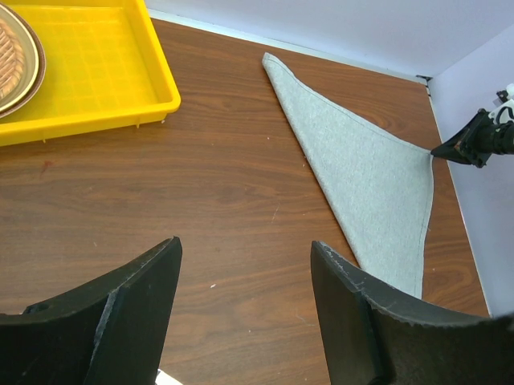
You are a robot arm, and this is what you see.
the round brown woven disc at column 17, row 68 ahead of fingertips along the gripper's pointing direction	30.9 cm
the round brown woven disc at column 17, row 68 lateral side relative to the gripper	Left
